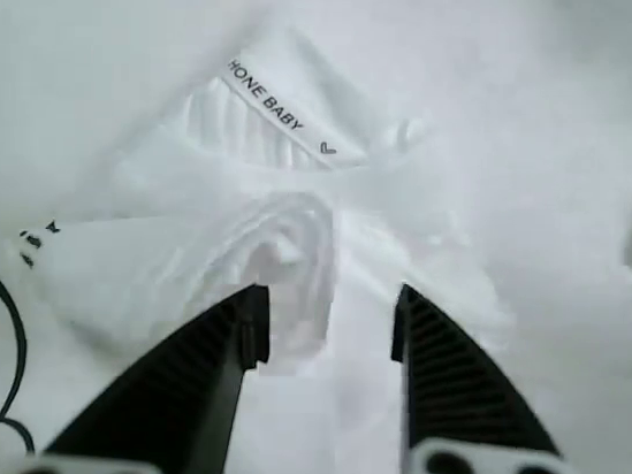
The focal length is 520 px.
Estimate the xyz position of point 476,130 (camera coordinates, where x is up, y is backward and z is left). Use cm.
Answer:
(3.7, -18.4, -5.6)

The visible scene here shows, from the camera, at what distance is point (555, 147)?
18.5cm

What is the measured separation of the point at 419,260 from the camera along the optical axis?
0.19m

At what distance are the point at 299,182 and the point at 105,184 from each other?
72 millimetres

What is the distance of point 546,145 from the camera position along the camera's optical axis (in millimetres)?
185

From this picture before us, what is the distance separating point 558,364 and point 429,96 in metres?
0.11

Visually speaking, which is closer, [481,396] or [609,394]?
[481,396]

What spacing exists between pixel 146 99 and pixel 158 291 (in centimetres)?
7.0

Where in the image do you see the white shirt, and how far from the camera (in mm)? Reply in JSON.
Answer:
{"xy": [273, 239], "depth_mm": 185}

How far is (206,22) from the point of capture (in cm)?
17.8

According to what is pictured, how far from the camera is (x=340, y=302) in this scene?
0.20 m

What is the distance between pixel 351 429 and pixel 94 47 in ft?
0.56

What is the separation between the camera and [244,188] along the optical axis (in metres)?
0.19

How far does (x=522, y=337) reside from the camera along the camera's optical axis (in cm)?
19.9

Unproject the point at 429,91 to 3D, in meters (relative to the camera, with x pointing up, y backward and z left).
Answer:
(0.051, -0.181, -0.039)

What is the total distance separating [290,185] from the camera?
0.616ft

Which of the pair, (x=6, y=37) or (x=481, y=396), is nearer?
(x=481, y=396)
